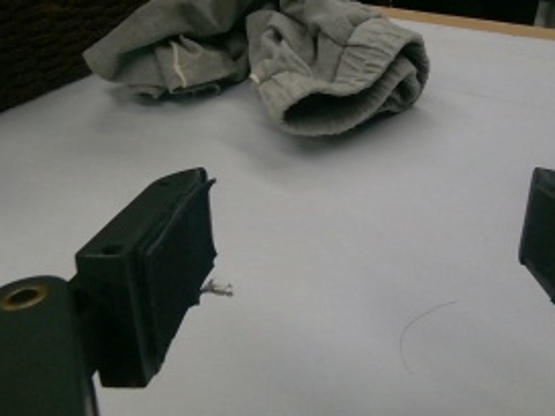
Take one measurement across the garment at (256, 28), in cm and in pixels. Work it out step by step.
Actual size ~ 22.3 cm
Endpoints: (151, 1), (427, 74)
Size in the image = sqrt((427 - 151)**2 + (74 - 1)**2) = 285 px
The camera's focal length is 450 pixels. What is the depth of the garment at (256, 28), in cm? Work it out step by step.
Distance = focal length * actual size / size in the image = 450 * 22.3 / 285 = 35.2 cm
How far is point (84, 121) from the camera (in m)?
0.343
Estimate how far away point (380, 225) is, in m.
0.239
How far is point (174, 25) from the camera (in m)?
0.344
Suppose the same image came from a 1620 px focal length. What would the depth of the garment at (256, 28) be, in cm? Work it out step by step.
Distance = focal length * actual size / size in the image = 1620 * 22.3 / 285 = 126.8 cm
